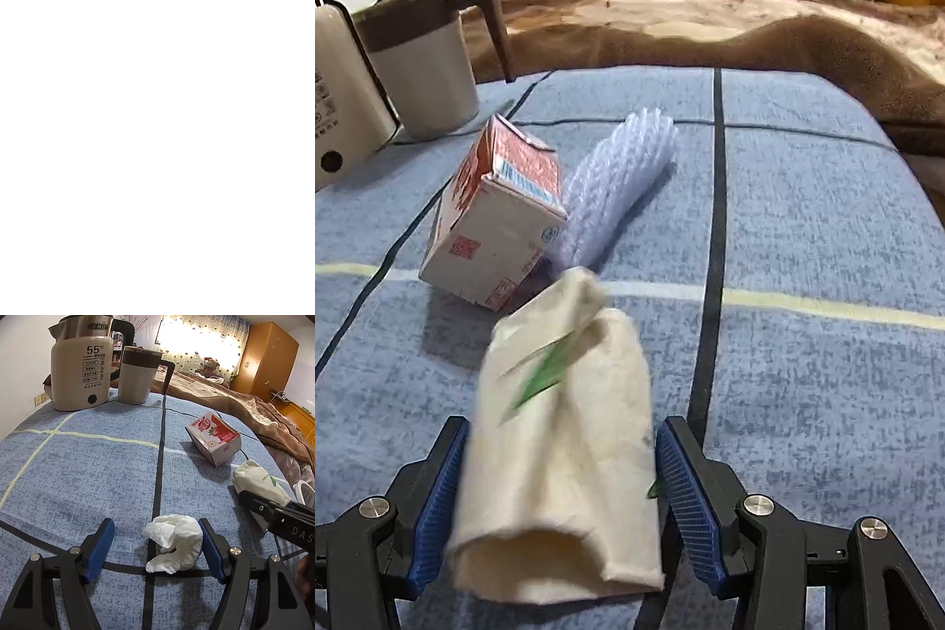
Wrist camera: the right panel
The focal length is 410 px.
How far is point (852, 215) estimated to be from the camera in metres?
0.181

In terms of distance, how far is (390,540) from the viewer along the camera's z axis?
6.2 centimetres

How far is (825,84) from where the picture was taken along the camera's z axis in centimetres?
31.2

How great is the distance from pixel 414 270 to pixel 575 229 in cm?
8.9

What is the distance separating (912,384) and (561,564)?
13.1 cm

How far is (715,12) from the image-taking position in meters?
0.767

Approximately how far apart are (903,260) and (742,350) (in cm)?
10.0

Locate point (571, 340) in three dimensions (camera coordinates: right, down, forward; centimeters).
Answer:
(-1.6, 0.7, 11.2)

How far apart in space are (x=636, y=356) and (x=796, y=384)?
5.6 cm

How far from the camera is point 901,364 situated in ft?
0.420

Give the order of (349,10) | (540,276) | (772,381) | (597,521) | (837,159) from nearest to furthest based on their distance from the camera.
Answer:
1. (597,521)
2. (772,381)
3. (540,276)
4. (837,159)
5. (349,10)

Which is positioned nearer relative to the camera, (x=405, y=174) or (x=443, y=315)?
(x=443, y=315)

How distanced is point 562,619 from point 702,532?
0.050m

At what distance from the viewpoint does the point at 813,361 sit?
133mm

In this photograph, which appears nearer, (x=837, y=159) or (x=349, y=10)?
(x=837, y=159)

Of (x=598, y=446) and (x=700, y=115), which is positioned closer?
(x=598, y=446)

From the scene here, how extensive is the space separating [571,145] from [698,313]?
153 mm

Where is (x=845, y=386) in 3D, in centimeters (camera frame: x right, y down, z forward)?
(7.5, 2.3, 12.7)

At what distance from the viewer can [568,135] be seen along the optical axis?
0.253 meters

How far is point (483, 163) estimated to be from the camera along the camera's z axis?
0.136 m

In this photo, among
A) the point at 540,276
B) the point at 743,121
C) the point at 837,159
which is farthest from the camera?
the point at 743,121

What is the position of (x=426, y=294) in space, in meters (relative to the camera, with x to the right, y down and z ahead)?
(-0.091, -0.010, 0.170)

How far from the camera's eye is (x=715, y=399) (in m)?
0.129
